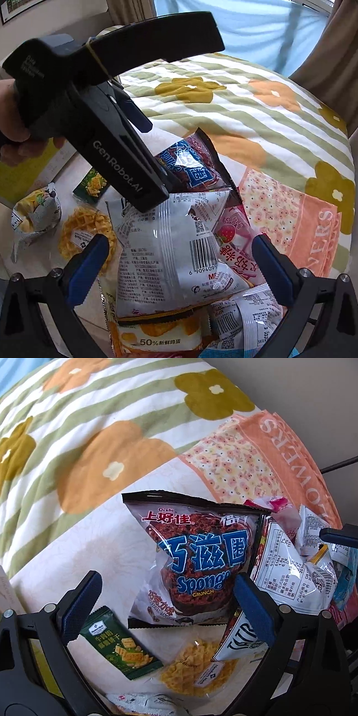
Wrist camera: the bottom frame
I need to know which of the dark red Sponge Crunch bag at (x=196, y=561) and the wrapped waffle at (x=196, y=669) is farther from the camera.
the wrapped waffle
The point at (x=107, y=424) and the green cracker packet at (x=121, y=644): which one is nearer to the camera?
the green cracker packet at (x=121, y=644)
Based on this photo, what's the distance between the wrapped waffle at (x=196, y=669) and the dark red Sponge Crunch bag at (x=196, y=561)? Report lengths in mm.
133 millimetres
